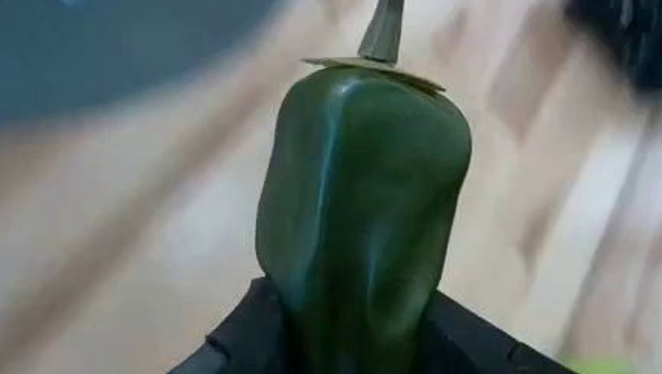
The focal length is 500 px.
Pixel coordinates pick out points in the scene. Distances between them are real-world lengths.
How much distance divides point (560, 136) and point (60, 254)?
30.8 cm

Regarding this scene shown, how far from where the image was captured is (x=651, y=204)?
376 millimetres

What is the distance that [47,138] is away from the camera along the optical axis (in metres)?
0.19

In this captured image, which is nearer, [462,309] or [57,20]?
[462,309]

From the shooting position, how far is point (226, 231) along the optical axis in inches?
8.48

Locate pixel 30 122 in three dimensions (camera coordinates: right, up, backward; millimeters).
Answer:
(-116, 25, -188)

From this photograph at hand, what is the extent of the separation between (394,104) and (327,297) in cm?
3.4

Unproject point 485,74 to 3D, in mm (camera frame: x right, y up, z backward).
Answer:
(96, 70, -322)

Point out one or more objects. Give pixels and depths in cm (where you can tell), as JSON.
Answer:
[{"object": "stem", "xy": [383, 3]}, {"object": "green pepper", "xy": [360, 220], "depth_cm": 8.5}]

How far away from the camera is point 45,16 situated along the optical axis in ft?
0.66

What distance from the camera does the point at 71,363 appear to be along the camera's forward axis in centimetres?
17.4

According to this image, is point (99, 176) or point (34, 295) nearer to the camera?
point (34, 295)

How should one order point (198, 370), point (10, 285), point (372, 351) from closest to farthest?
point (198, 370) < point (372, 351) < point (10, 285)

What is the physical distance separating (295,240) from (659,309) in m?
0.36

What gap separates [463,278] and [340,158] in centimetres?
20.9

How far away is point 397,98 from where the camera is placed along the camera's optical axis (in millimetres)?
85

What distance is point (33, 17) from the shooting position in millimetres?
198

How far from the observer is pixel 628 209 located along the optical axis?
360 millimetres
